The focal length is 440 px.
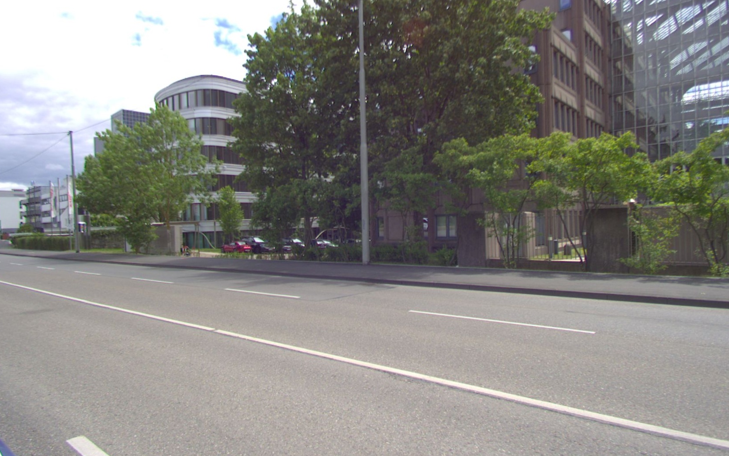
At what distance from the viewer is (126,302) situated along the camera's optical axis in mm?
9955

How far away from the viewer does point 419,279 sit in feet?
41.2

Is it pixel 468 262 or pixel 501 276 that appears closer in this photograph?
pixel 501 276

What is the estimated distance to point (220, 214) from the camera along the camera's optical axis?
46508mm

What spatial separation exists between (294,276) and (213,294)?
401 centimetres

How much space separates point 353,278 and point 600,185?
7995 mm

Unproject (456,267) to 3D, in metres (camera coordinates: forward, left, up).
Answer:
(15.03, -3.08, -1.30)

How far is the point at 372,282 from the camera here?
12892 mm

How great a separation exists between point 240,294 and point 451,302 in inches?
205

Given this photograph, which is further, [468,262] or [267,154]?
[267,154]

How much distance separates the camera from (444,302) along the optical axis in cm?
943

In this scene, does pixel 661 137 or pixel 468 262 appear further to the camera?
pixel 661 137

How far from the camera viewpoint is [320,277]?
14.3 metres

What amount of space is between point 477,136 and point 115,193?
2356 centimetres

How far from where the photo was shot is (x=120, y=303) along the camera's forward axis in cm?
977

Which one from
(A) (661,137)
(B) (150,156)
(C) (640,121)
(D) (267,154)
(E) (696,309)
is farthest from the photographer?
(A) (661,137)

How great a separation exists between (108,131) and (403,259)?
2261cm

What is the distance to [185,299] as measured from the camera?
10.3 meters

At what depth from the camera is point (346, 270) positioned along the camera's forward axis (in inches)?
612

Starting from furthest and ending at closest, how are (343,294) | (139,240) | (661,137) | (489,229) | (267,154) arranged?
(661,137) → (139,240) → (267,154) → (489,229) → (343,294)

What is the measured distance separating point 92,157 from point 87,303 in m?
25.8

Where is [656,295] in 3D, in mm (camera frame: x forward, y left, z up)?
(8863, -5658, -1274)

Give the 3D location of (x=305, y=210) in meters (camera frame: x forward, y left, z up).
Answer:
(21.82, 2.97, 0.81)
